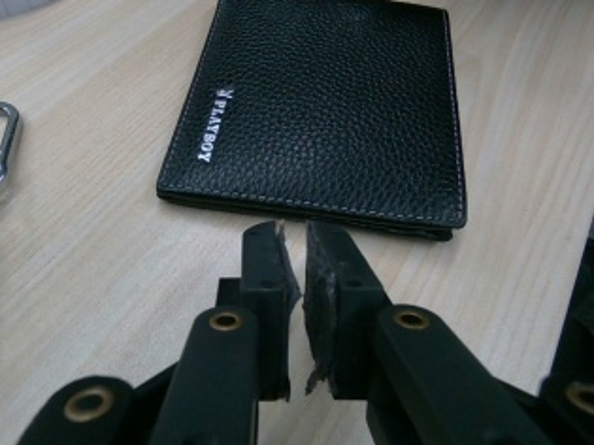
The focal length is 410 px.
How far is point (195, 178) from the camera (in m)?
0.133
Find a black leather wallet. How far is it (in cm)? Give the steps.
Pixel: (317, 134)
Opposite edges: (191, 89), (458, 126)
Size in the image = √((458 − 191)² + (126 − 89)²) = 270 px
True size ≈ 9.9 cm
Depth = focal length × true size ÷ size in the image = 410 × 9.9 ÷ 270 = 15.0 cm
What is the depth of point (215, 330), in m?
0.063
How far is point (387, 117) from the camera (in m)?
0.147
